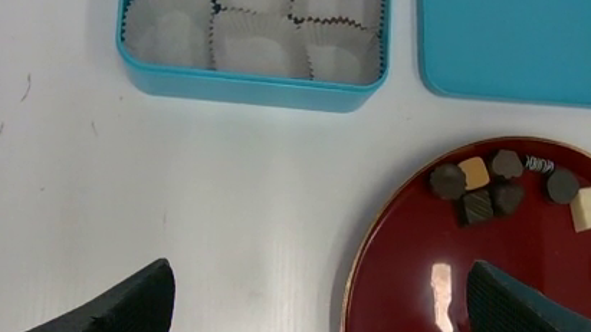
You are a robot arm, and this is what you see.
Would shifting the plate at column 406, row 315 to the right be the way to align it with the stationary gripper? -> No.
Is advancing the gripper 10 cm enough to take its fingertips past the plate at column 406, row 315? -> No.
